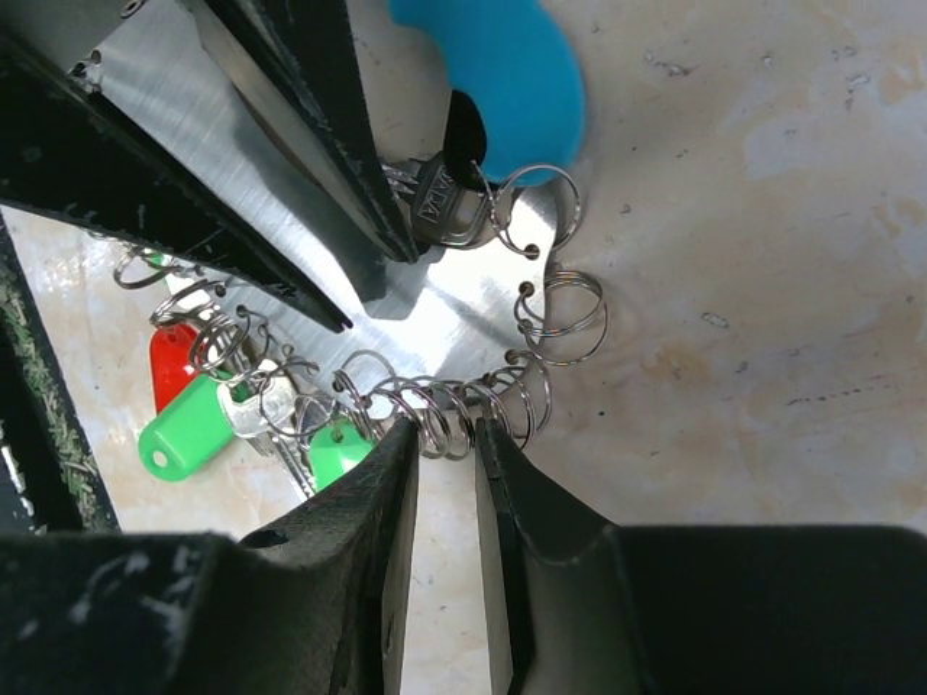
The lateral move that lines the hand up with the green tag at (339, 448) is 34 millimetres to the left.
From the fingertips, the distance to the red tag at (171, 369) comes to 103 millimetres.
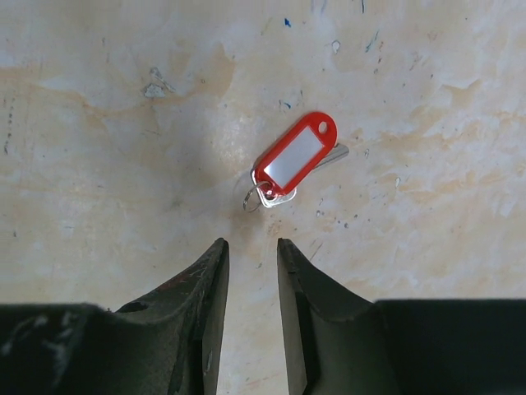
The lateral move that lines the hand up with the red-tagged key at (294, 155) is 19 millimetres to the right.
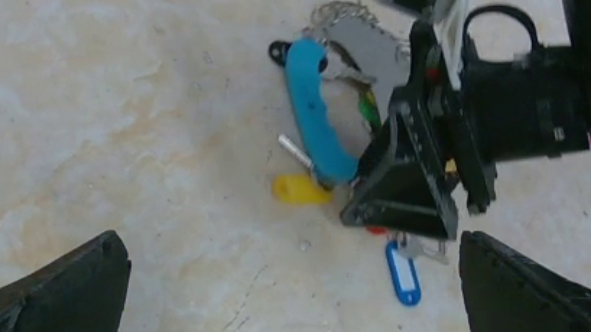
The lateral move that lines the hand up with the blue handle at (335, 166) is 30 millimetres to the right.
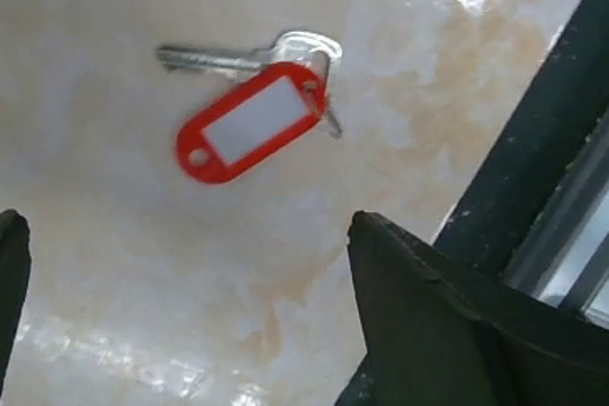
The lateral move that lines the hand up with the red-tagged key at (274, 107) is 23 millimetres to the right.
